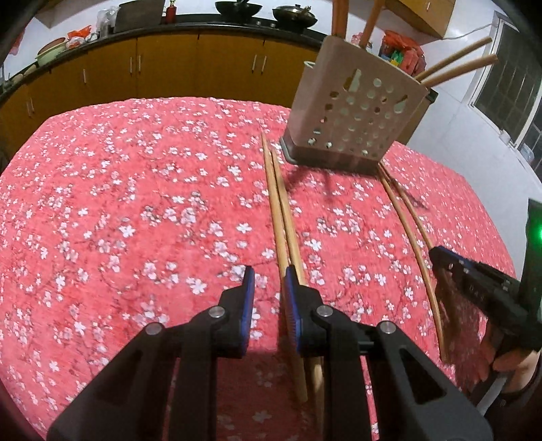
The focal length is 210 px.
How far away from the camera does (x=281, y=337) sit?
115 millimetres

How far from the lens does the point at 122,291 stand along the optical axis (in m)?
0.104

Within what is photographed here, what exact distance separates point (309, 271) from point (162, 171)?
0.515 feet

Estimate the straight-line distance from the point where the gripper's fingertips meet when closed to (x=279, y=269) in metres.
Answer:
0.014

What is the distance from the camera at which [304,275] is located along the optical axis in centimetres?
14.4

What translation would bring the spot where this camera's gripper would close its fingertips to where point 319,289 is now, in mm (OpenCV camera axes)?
(36, 14, 10)

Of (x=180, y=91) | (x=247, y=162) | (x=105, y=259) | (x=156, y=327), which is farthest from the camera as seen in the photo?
(x=180, y=91)

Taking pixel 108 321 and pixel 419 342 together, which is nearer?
pixel 108 321

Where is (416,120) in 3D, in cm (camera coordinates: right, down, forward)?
(136.2, -93.7, 140.8)

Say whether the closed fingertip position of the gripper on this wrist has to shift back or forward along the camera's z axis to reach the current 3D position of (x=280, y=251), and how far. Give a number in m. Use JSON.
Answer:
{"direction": "forward", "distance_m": 0.019}

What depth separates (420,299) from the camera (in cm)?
15.2

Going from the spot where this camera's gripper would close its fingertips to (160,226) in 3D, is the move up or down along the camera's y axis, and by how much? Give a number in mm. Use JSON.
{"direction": "up", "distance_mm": 31}

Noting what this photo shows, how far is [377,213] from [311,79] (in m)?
0.154

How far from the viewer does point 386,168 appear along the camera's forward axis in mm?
283

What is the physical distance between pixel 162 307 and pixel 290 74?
1381mm

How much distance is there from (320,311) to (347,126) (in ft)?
0.609

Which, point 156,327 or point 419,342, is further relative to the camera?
point 419,342

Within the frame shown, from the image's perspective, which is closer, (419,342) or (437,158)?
(419,342)

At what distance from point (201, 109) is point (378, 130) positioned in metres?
0.238

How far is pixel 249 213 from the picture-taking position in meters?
0.167

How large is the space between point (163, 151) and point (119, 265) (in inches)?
5.12

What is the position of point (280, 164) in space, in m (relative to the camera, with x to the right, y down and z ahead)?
(0.011, -0.061, 0.219)

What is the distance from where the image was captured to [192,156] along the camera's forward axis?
0.194m

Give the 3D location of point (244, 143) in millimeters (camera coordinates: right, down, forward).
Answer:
(-30, -89, 226)

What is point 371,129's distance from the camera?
0.638 ft

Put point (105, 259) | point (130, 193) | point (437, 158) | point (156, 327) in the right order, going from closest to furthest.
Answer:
point (156, 327) < point (105, 259) < point (130, 193) < point (437, 158)

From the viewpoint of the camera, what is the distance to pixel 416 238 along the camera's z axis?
0.661 ft
